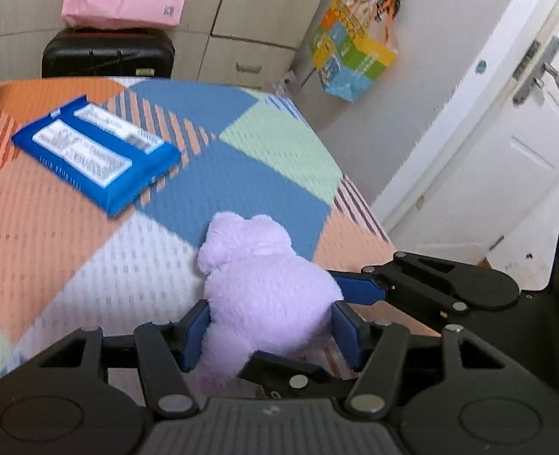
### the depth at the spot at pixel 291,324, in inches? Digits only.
5.3

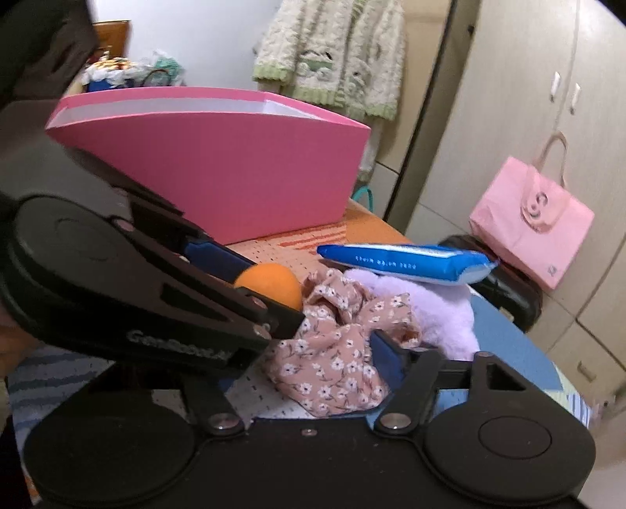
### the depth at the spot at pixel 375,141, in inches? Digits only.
45.1

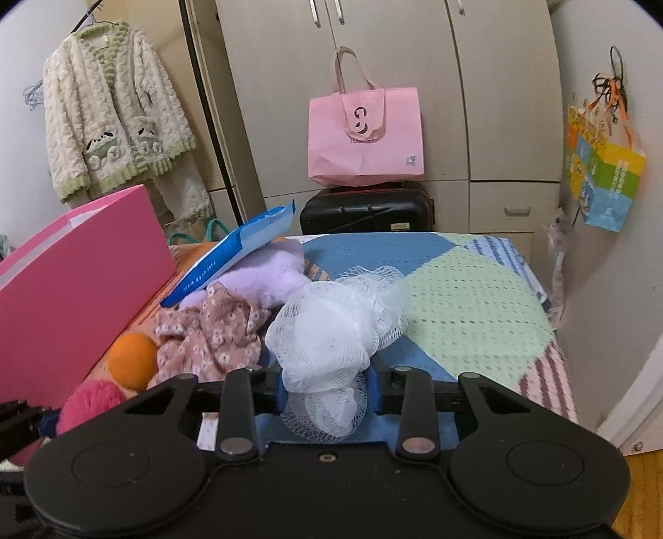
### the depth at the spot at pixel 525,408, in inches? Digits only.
2.5

